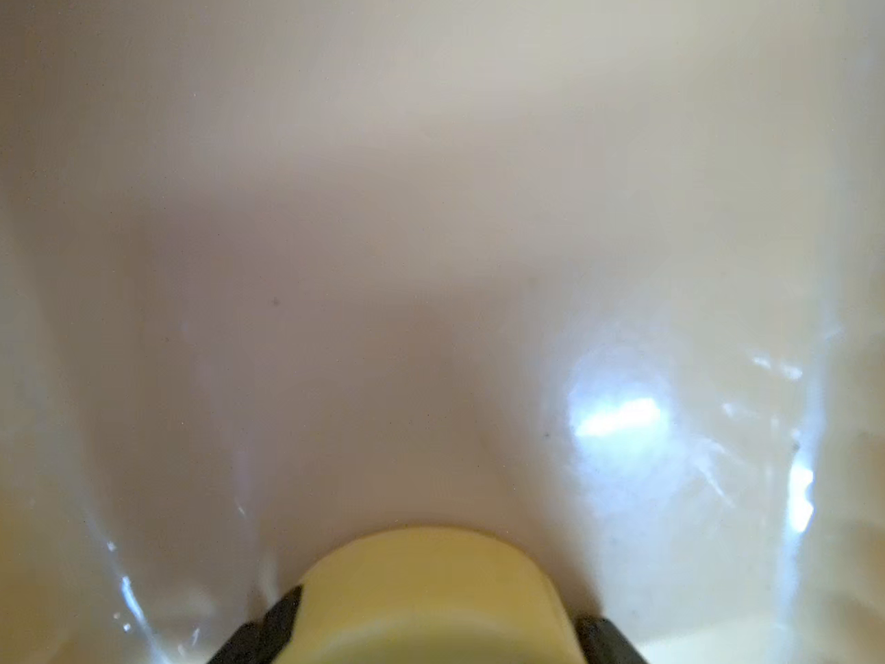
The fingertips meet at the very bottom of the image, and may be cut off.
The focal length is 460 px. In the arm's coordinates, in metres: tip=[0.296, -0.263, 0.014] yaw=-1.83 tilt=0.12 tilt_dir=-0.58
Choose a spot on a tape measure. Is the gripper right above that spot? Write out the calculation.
Tape measure: pixel (420, 654)
Spot straight below the gripper: (416, 651)
Error right in the picture ≈ 0.000 m
Error up in the picture ≈ 0.025 m
Picture right, in the arm's axes = (cos(yaw), sin(yaw)) = (cos(-1.83), sin(-1.83)) = (-0.256, -0.967)
Picture up, in the arm's axes = (-sin(yaw), cos(yaw)) = (0.967, -0.256)
Move = error right * picture right + error up * picture up = 0.000 * (-0.256, -0.967) + 0.025 * (0.967, -0.256) = (0.024, -0.006) m
Target = tip + move = (0.296, -0.263) + (0.024, -0.006) = (0.320, -0.269) m
Length of the move = sqrt(0.024^2 + (-0.006)^2) = 0.025 m
Lined up (within 0.02 m)? 0.025 >= 0.02, so no
